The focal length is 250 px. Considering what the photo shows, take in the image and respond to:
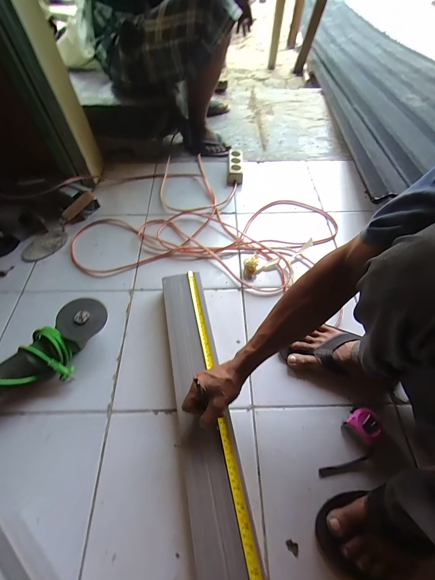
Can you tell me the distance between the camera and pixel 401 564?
1.261ft

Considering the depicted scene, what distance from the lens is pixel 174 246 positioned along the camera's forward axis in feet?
2.45

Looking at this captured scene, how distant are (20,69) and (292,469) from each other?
42.11 inches

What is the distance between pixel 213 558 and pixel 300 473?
7.84 inches

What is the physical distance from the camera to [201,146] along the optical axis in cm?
102.9

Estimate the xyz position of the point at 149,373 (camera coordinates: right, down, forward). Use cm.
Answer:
(-15.4, 18.9, 56.7)

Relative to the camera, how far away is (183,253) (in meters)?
0.74

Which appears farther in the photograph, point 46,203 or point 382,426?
point 46,203

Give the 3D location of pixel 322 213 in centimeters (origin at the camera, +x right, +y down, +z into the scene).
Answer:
(35.3, -25.7, 84.5)

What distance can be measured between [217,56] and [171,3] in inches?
6.50

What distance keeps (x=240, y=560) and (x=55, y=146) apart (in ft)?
3.42

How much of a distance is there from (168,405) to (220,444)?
14.0 cm

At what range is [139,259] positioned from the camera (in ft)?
2.41

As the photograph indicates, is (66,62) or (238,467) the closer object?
(238,467)

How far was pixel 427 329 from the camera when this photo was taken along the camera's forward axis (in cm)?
21.0

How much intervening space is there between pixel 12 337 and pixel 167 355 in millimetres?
386

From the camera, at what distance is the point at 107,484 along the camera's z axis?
1.531 feet

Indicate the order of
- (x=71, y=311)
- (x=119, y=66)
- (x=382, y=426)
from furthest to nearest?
(x=119, y=66), (x=71, y=311), (x=382, y=426)

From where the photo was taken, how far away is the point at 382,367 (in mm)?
346

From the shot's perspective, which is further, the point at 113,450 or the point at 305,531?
the point at 113,450

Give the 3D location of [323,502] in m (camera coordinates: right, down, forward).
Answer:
(0.191, 0.384, 0.455)

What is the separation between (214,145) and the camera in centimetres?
101.9

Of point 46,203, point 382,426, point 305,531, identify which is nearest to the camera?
point 305,531
